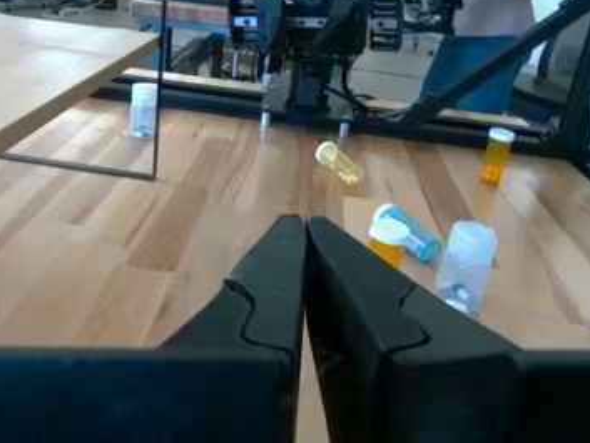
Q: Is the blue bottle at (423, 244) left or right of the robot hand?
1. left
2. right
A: 2
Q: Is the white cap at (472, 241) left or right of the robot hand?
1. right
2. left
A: 1
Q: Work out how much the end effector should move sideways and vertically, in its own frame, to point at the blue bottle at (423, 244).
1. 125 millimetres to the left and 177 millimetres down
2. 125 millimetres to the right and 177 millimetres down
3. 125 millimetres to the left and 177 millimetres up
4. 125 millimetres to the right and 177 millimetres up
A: 2
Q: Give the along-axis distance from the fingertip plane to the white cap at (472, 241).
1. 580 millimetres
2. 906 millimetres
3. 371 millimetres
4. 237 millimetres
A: 4
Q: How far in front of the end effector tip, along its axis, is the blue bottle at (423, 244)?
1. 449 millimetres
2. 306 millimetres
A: 2
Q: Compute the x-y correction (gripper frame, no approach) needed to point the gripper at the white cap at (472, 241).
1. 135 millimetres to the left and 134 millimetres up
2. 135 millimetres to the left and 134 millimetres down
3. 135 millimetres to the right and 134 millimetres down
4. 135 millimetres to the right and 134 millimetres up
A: 3
